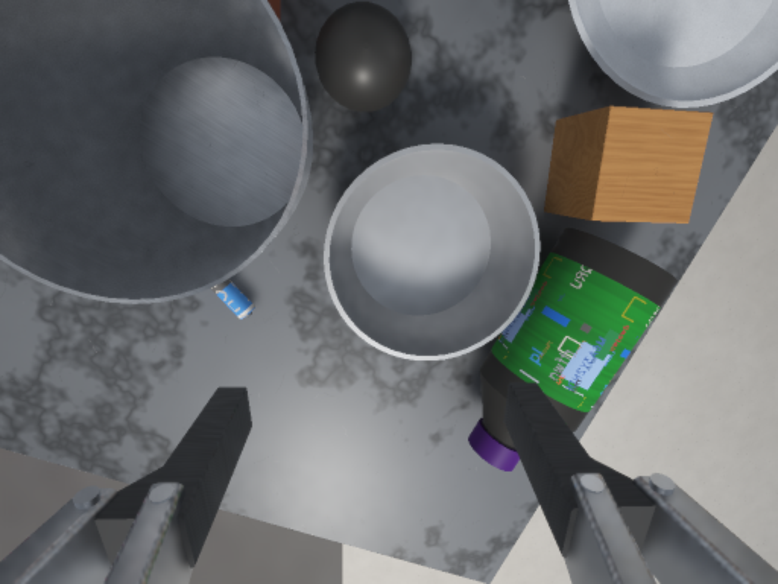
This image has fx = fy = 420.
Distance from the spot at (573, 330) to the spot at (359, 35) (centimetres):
16 cm
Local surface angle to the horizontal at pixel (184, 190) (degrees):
0°
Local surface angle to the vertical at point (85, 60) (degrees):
5°
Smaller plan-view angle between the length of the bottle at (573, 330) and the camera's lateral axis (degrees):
62°
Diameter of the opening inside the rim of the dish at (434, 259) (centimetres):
10 cm
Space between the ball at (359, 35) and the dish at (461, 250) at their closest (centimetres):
2 cm
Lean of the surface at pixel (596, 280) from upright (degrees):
51°
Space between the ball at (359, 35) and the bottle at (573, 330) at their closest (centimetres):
11 cm
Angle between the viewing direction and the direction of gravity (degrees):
17°
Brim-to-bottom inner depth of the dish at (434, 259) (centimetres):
3 cm
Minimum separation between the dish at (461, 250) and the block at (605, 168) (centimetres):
2 cm
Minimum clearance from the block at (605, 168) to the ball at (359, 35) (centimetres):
9 cm
